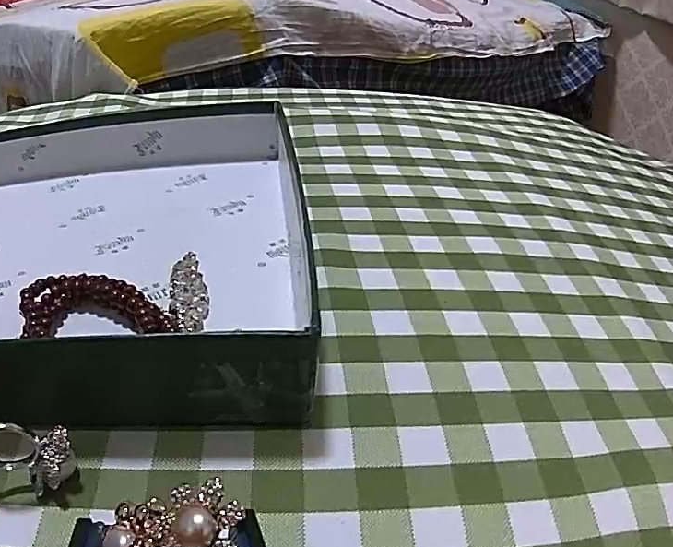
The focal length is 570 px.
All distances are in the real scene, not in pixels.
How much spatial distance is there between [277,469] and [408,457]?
0.126 feet

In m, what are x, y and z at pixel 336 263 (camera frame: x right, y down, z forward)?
(0.000, -0.004, 0.240)

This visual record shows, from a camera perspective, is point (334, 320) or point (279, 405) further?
point (334, 320)

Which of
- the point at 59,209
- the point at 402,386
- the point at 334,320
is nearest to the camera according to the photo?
the point at 402,386

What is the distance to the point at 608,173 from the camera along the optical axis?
383mm

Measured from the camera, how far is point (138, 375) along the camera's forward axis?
0.143 meters

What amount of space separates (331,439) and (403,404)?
28mm

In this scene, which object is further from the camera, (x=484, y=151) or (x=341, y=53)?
(x=341, y=53)

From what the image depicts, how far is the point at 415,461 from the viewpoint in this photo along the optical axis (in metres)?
0.155

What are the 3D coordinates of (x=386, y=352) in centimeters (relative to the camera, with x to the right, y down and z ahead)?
(1.8, 2.6, 19.4)

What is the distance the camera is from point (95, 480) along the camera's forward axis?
13.8 cm

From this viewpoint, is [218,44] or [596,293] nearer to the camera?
[596,293]

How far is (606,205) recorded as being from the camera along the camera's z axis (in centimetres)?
33.2

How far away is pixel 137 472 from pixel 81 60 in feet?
1.675

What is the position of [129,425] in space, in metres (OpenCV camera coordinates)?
(-0.061, 0.045, 0.156)

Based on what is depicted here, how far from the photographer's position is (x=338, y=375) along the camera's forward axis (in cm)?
18.2

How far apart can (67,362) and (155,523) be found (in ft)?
0.170

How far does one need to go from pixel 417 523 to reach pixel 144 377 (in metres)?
0.083

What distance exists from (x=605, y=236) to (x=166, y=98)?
407 mm

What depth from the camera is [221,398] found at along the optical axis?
151 mm

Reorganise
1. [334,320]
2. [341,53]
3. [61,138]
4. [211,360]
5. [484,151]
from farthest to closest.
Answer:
[341,53] > [484,151] > [61,138] > [334,320] > [211,360]

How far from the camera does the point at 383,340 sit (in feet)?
0.655

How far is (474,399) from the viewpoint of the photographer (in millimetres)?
179
